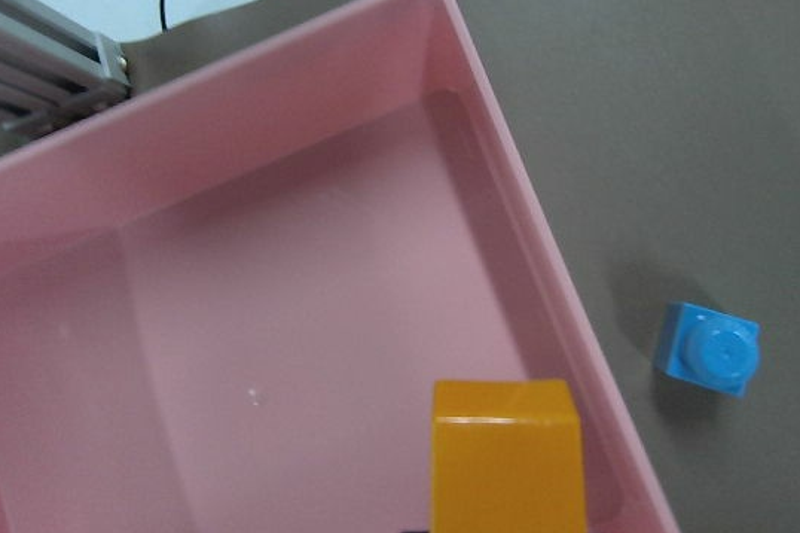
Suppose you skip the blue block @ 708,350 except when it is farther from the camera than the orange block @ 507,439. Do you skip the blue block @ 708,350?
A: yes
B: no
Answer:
B
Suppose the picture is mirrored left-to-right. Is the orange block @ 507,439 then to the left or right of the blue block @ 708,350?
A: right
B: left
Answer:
A
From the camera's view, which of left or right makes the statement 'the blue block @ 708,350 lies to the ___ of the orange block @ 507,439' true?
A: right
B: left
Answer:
A
